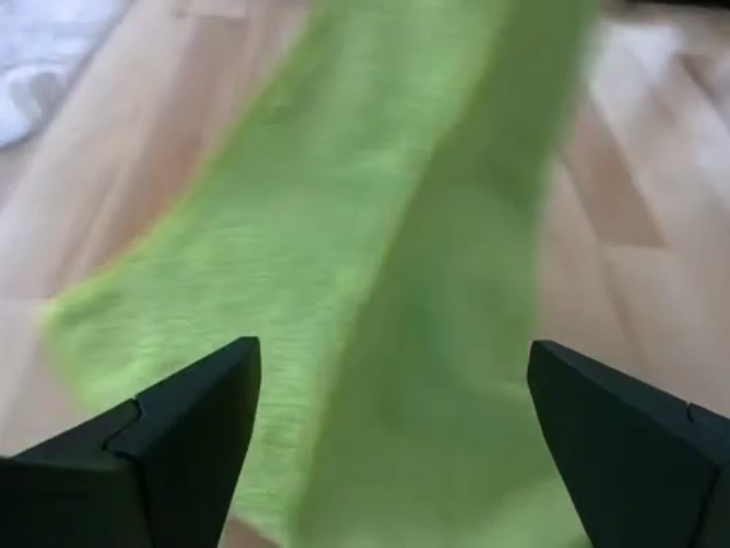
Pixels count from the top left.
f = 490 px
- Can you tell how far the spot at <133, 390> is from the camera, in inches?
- The depth is 7.7 in.
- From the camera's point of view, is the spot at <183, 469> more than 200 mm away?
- No.
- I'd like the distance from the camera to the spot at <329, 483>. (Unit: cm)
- About 18.0 cm.
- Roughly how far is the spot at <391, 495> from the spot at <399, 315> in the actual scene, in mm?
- It comes to 77 mm.
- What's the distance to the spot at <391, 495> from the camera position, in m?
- The depth is 0.179 m.
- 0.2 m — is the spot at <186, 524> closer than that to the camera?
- Yes.
